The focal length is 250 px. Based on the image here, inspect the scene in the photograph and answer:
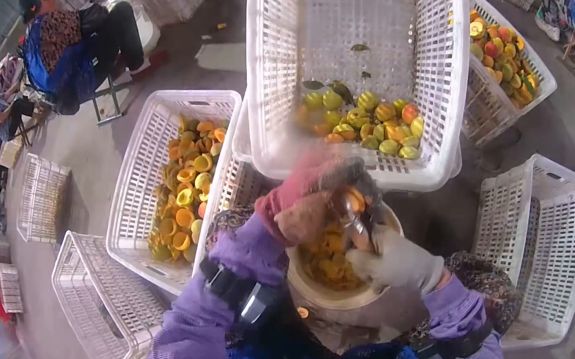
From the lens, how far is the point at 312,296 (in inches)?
19.66

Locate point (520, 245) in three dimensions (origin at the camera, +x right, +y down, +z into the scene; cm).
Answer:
(53.0, 15.7, 36.0)

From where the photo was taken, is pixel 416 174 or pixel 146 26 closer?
pixel 416 174

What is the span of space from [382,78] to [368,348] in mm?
621

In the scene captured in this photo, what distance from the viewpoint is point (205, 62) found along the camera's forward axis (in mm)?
1029

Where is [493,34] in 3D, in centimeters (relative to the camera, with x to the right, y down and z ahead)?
(62.9, -45.7, 46.1)

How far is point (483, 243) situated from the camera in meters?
0.578

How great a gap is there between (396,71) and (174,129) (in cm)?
74.2

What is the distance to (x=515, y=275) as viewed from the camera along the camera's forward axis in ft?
1.124

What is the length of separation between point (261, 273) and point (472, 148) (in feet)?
2.699

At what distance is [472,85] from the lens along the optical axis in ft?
1.837

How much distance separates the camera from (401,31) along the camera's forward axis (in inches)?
19.69

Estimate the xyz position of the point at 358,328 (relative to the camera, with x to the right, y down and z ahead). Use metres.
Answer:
(0.209, 0.460, 0.636)

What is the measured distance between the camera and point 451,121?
338mm

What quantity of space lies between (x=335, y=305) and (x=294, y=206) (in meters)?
0.326

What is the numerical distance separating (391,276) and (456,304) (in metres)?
0.100

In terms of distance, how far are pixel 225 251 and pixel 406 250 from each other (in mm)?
208

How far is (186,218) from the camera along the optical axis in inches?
25.68

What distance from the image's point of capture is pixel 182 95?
62.7 centimetres
